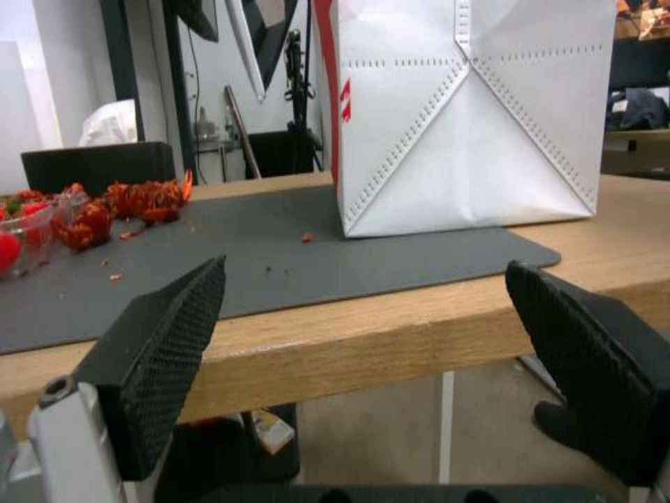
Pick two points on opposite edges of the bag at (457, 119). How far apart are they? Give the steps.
True span ≈ 19.8 cm
Edge pixels: (337, 119), (604, 119)
Span in the image = 604 - 337 = 267 px
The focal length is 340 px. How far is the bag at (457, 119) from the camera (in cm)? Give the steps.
Distance from the camera = focal length * true span / span in the image = 340 * 19.8 / 267 = 25.2 cm
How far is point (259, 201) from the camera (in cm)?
47.7
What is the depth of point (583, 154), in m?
0.254
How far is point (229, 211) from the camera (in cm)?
43.0
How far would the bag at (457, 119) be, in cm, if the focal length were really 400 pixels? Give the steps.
Distance from the camera = focal length * true span / span in the image = 400 * 19.8 / 267 = 29.7 cm
